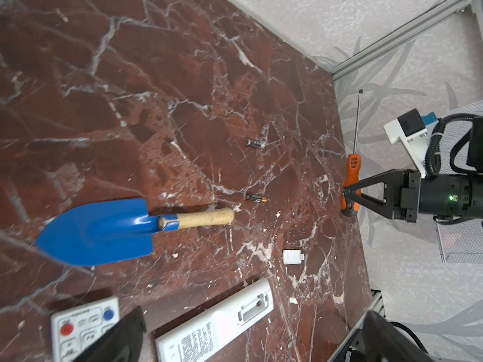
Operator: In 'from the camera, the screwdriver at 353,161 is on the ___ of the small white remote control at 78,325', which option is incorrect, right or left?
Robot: left
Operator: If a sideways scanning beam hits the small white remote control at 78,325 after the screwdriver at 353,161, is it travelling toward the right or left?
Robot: left
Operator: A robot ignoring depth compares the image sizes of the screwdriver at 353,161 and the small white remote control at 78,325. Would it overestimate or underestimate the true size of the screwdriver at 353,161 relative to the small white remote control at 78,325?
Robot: underestimate
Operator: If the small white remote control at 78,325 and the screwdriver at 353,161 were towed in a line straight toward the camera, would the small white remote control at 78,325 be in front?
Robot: yes
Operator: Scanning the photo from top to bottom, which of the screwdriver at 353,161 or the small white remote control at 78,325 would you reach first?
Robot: the screwdriver
